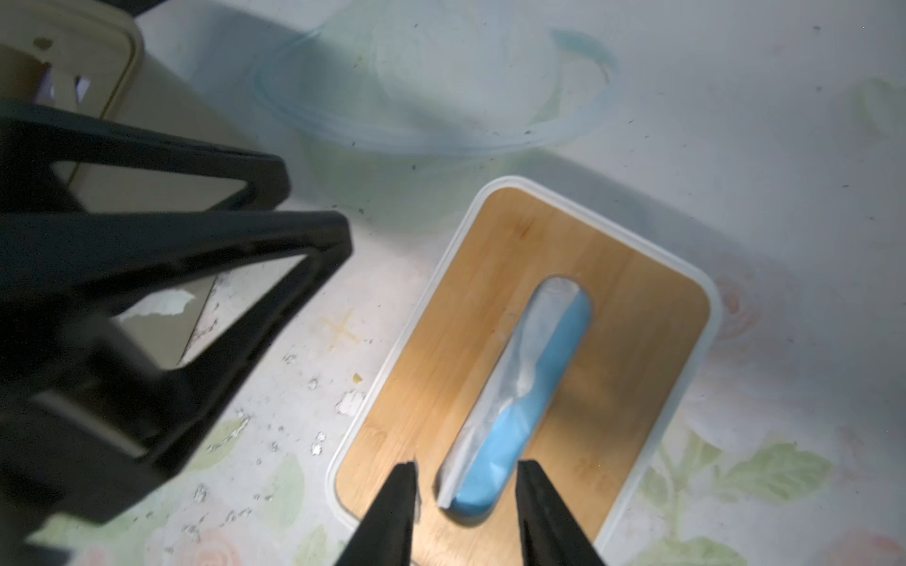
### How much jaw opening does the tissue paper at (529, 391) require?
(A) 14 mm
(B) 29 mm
B

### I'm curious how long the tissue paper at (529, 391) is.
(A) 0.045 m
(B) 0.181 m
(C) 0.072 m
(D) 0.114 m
D

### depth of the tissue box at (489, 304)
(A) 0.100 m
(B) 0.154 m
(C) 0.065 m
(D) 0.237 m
B

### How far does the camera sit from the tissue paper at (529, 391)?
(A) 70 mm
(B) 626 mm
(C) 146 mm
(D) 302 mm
C

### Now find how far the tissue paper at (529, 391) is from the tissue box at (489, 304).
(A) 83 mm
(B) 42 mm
B

